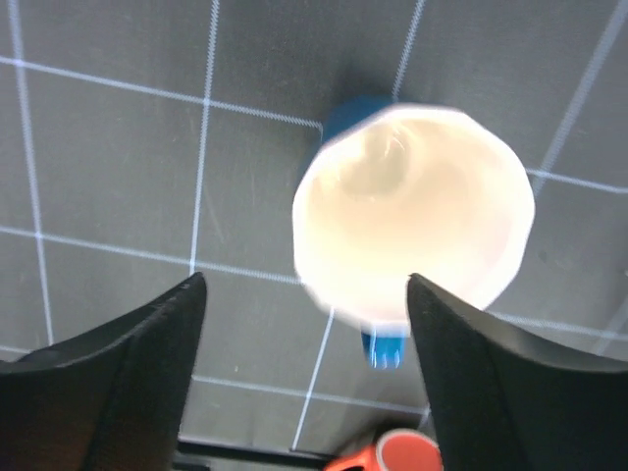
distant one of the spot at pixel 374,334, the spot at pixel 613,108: spot at pixel 613,108
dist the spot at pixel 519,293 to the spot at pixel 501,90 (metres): 0.144
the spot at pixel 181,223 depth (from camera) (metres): 0.254
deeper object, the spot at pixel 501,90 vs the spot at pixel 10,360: spot at pixel 10,360
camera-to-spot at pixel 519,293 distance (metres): 0.276
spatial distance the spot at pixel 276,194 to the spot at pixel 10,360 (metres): 0.262
